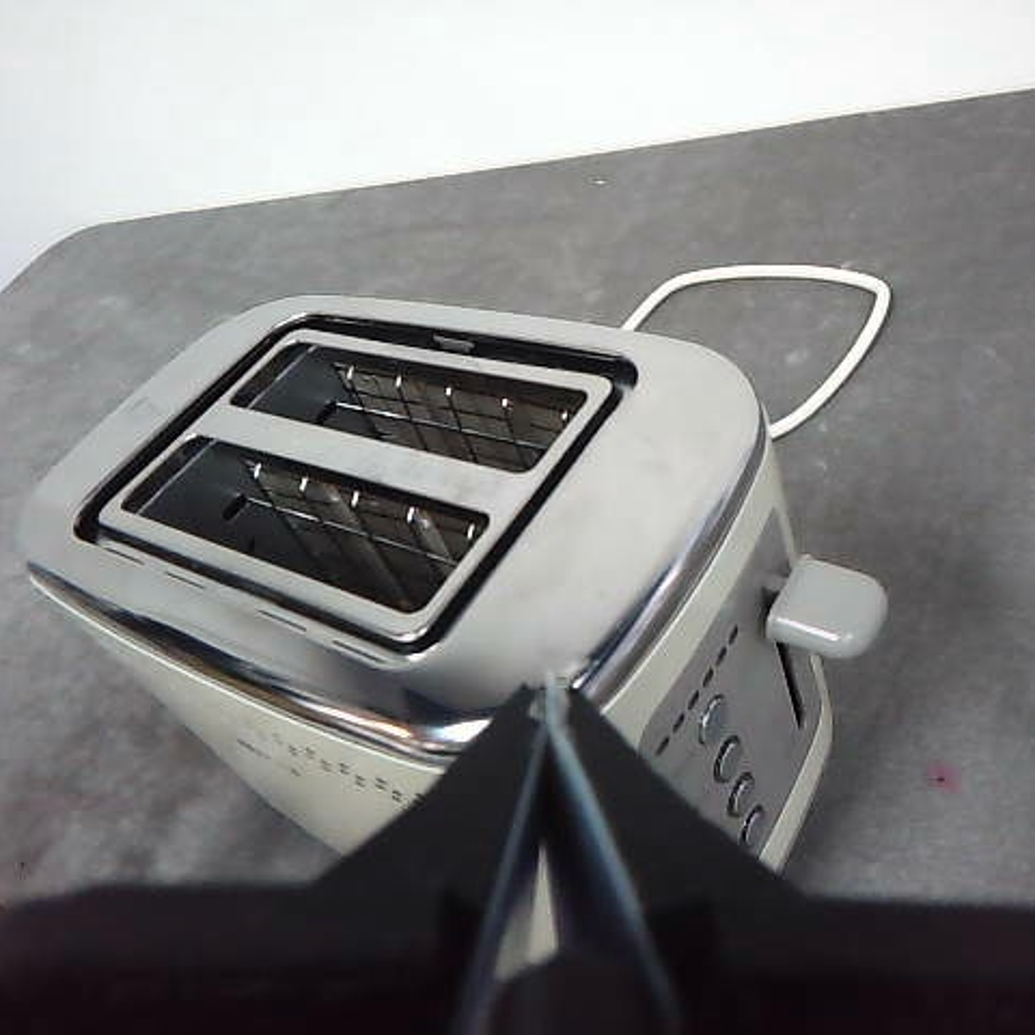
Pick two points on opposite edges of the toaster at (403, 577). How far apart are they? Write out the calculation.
Actual span ≈ 27.2 cm
Edges: (27, 556), (884, 604)
Span in pixels = √((884 - 27)² + (604 - 556)²) = 858 px
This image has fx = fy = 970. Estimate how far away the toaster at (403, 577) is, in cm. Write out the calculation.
Depth = focal length × actual span / span in pixels = 970 × 27.2 / 858 = 30.8 cm
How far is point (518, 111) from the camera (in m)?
0.809
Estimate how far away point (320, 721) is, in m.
0.246
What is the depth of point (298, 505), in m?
0.339
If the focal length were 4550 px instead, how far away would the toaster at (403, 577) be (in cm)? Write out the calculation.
Depth = focal length × actual span / span in pixels = 4550 × 27.2 / 858 = 144.2 cm
